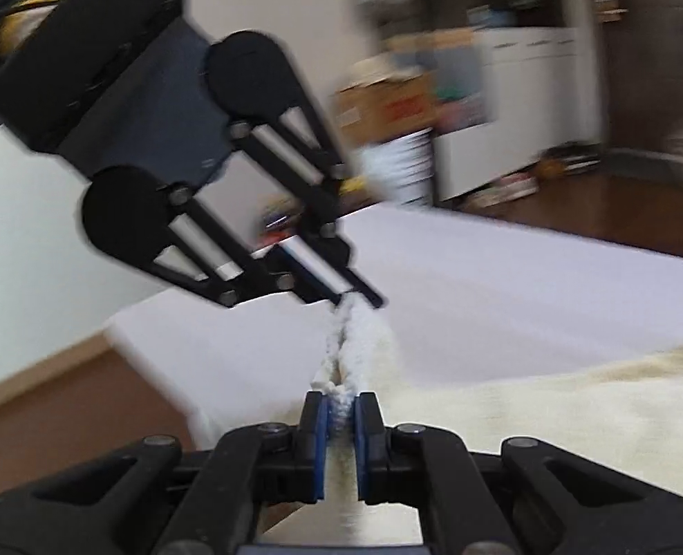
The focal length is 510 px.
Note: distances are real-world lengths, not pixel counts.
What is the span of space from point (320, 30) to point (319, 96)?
30.3 cm

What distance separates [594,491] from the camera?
7.1cm

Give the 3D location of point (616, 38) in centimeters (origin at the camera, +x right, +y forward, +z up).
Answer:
(181.1, 276.9, 158.4)

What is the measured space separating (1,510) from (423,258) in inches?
17.77

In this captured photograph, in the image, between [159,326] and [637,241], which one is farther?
[637,241]

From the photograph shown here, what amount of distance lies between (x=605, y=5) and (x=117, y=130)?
358.7 cm

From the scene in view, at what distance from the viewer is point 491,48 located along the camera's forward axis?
228.9 centimetres

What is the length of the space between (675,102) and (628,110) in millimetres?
361

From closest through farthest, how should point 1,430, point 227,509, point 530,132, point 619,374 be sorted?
point 227,509, point 619,374, point 1,430, point 530,132

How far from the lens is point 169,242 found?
191mm

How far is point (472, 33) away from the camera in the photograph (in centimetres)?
222.5

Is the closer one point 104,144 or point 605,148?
point 104,144

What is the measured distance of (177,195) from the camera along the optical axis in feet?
0.62

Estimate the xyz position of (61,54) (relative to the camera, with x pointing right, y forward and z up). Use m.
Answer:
(-0.083, 0.126, 0.067)

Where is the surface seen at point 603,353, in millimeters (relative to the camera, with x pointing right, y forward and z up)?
(169, 298, -48)

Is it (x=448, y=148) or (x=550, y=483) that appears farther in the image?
(x=448, y=148)

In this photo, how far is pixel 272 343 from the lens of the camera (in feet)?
1.25

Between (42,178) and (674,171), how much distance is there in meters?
3.25

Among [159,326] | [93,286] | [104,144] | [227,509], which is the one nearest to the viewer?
[227,509]

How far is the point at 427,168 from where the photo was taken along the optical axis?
2.22 meters

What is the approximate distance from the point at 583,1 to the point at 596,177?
1200 millimetres

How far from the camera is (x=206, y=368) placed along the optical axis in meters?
0.36

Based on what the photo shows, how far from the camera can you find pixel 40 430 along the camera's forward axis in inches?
53.49
